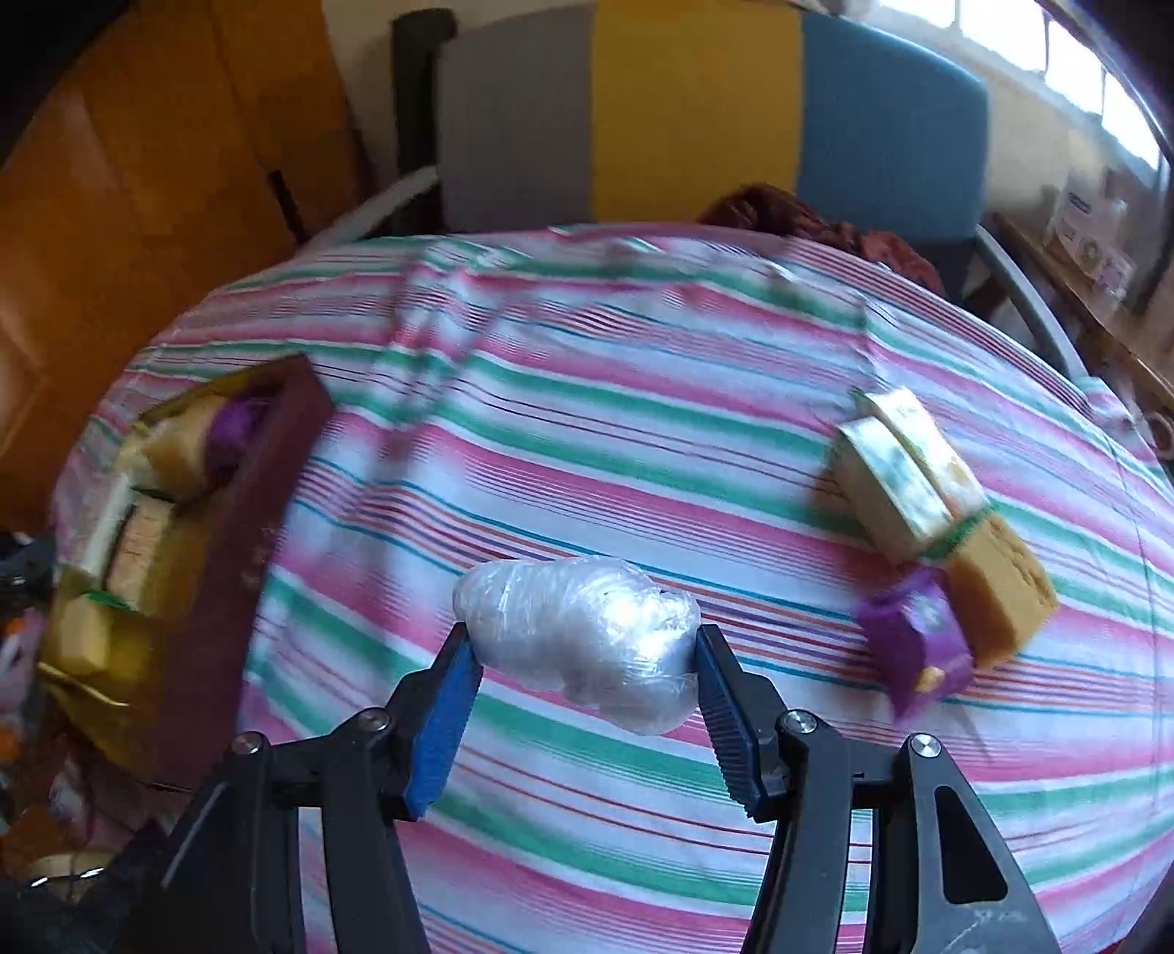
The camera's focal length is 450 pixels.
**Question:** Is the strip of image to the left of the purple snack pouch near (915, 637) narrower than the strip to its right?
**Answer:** No.

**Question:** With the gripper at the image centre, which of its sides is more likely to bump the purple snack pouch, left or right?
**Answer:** Right.

